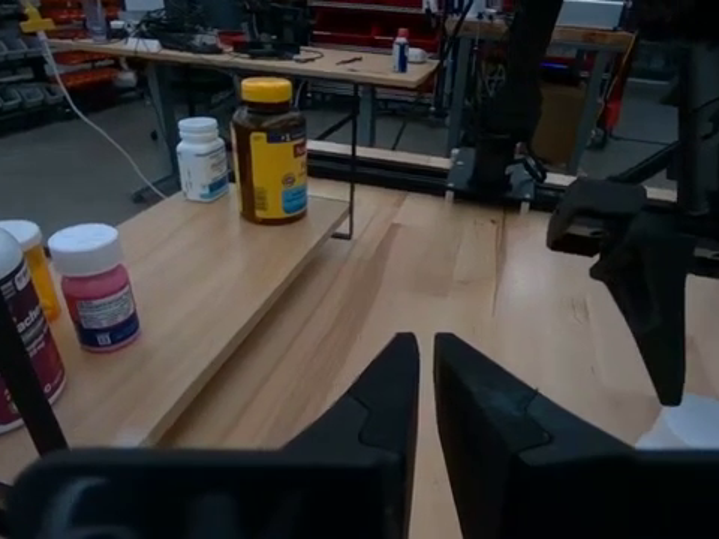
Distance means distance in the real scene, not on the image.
The straight-line distance between the point at (262, 144) and the point at (261, 446) is 281 millimetres.
Checking the point at (587, 105) against the point at (523, 144), the one with less depth is the point at (523, 144).
Measured from the camera, the farther of the point at (41, 129) and the point at (262, 144) is the point at (41, 129).
Looking at the point at (694, 89) and the point at (261, 446), the camera sits closer to the point at (694, 89).
The distance from the camera to the point at (397, 208) is 686 millimetres.
